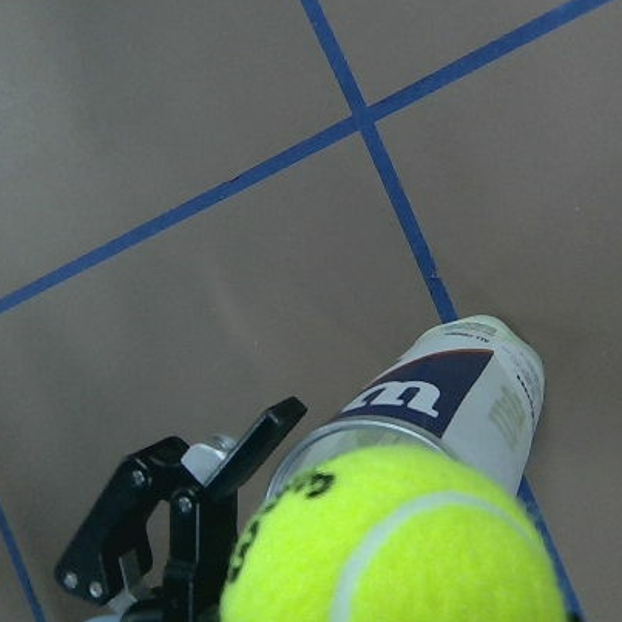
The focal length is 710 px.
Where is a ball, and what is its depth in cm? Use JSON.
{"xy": [383, 536], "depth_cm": 11.3}
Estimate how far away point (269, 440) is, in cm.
22.3
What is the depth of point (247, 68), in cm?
44.1
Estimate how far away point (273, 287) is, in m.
0.450
